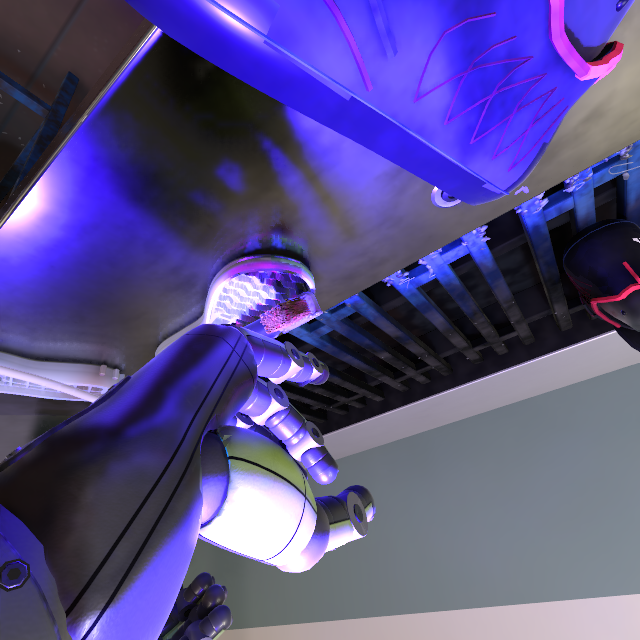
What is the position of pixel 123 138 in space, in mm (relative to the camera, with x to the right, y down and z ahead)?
(-101, -93, 188)

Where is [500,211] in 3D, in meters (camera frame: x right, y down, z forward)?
(0.134, -0.081, 0.274)

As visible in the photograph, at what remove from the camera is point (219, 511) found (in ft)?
0.292

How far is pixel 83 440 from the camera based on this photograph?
0.241ft

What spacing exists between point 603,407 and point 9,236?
1.035 metres

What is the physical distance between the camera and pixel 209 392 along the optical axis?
103mm

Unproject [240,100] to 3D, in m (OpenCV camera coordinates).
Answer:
(-0.039, -0.108, 0.182)

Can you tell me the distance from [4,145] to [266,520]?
120.3 cm

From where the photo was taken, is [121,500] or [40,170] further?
[40,170]

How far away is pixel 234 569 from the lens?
1231 millimetres

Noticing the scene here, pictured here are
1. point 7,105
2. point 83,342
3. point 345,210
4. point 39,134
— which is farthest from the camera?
point 7,105

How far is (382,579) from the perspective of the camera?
0.951 metres

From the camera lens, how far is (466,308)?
43.6 cm

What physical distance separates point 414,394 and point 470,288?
0.216m

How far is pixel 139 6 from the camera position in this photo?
0.088 m

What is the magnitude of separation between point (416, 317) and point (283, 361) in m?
0.426

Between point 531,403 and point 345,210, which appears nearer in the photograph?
point 345,210

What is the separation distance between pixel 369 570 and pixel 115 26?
1391mm

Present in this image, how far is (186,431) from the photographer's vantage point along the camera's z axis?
0.286 ft

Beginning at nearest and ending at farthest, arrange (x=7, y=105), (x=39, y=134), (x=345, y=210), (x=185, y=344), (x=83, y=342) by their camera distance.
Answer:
(x=185, y=344), (x=345, y=210), (x=83, y=342), (x=39, y=134), (x=7, y=105)

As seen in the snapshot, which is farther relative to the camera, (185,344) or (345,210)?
(345,210)

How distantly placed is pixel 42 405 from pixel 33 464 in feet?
1.382

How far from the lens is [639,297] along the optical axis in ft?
0.991
